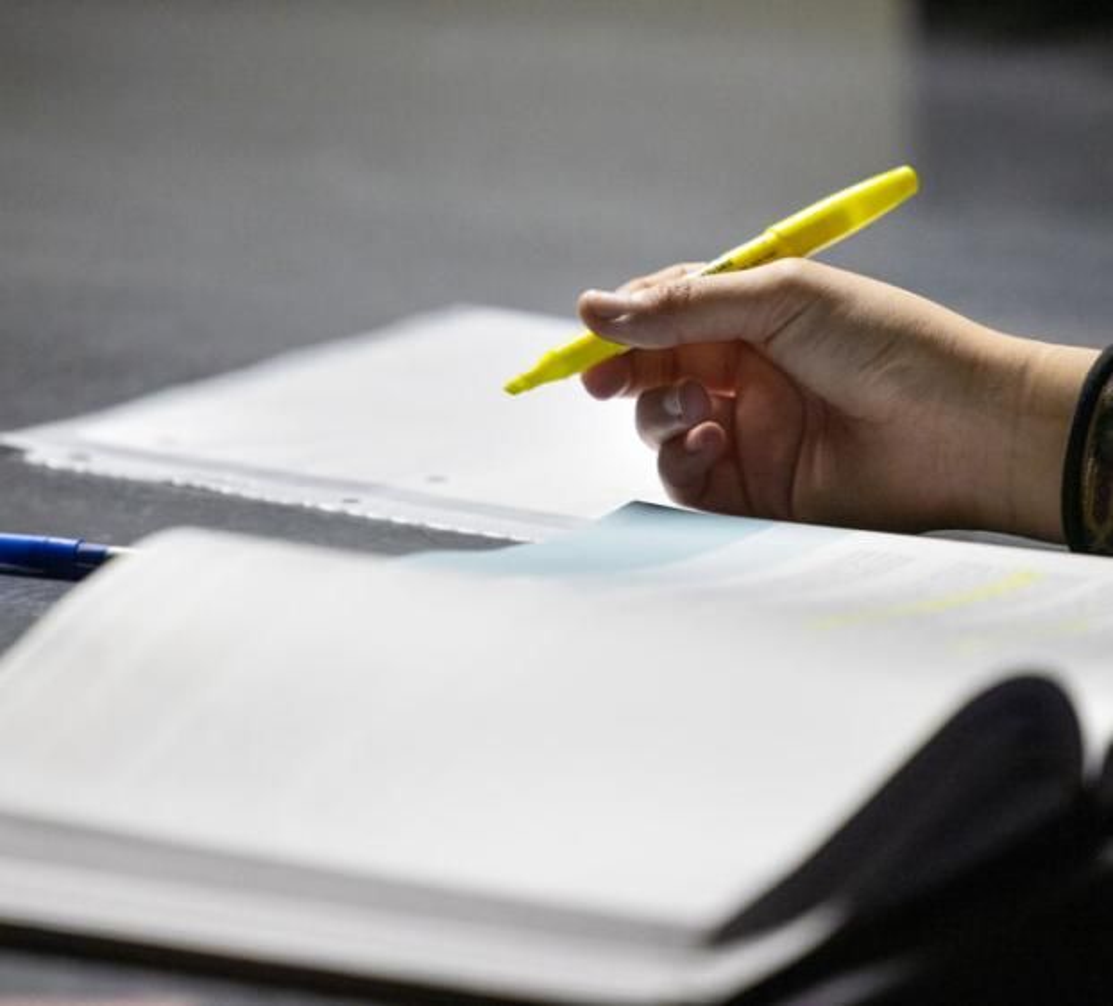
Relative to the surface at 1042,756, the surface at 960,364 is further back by 11 in.
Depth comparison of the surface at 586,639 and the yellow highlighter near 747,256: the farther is the yellow highlighter near 747,256.
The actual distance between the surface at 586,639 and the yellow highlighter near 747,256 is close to 12 in.
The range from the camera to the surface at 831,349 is 41 in.
